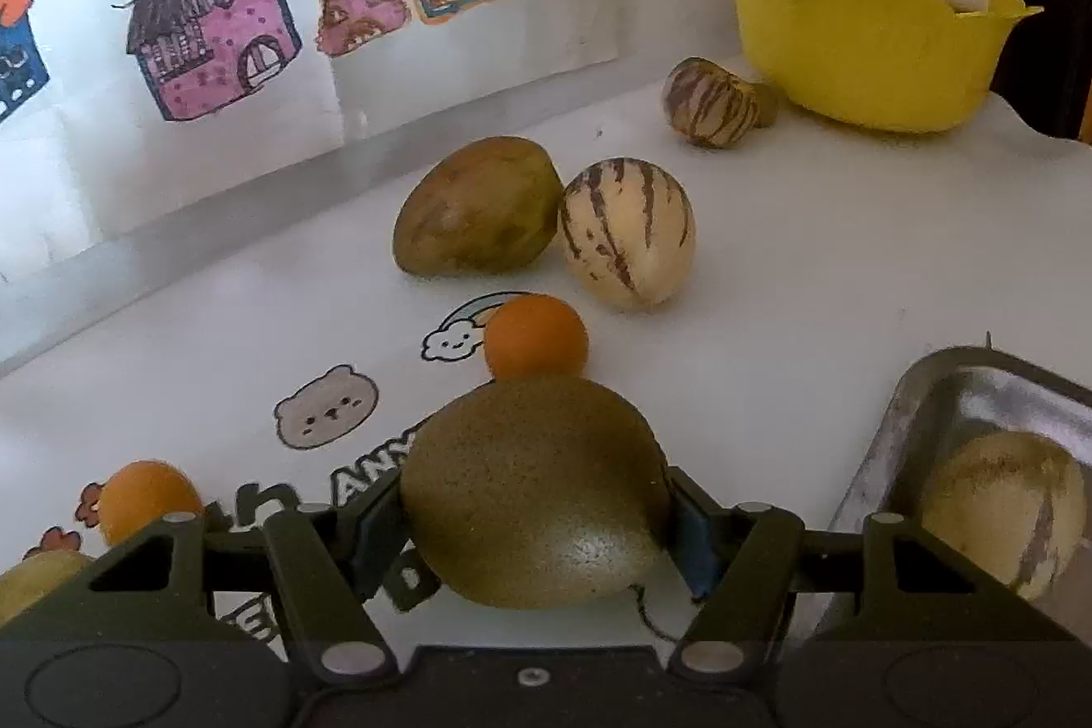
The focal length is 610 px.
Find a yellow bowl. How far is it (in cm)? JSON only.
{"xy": [868, 44], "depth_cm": 25.6}
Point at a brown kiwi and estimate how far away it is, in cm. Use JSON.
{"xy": [536, 495], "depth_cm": 10.9}
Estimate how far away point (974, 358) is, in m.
0.171
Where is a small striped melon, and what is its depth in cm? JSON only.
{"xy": [710, 102], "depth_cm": 28.8}
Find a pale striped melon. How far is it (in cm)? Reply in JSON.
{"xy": [1003, 511], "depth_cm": 10.7}
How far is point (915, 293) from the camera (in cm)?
21.5
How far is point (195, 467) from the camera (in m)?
0.189
